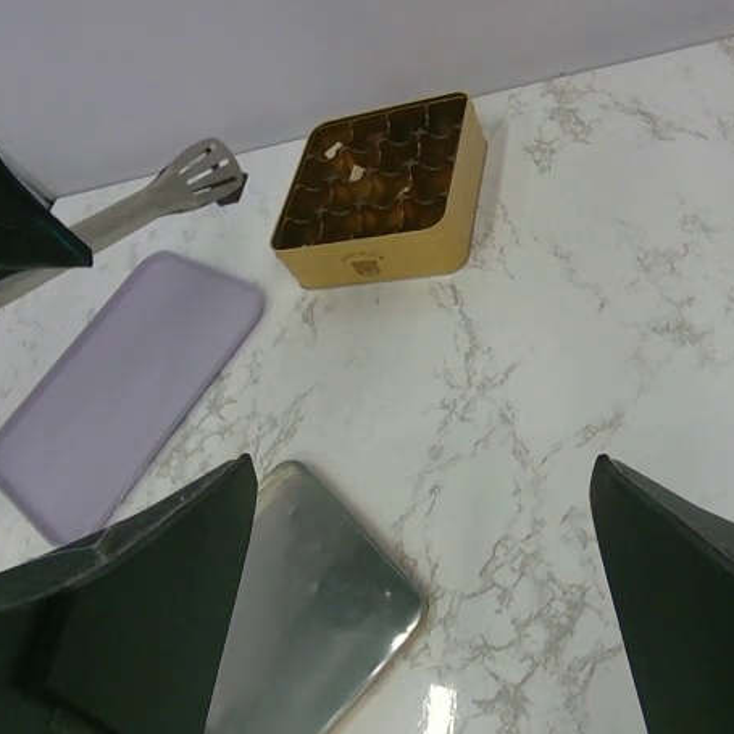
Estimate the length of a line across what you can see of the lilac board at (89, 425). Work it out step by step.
True size ≈ 31.0 cm
Edge pixels: (24, 513), (208, 268)
Size in the image = √((208 − 24)² + (513 − 268)²) = 306 px
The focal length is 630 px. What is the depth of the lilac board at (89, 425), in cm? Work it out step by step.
Distance from the camera = focal length × true size / size in the image = 630 × 31.0 / 306 = 63.8 cm
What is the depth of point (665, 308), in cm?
47.4
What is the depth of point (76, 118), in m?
0.818
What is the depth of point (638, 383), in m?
0.452
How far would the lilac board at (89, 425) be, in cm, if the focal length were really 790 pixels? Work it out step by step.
Distance from the camera = focal length × true size / size in the image = 790 × 31.0 / 306 = 80.0 cm
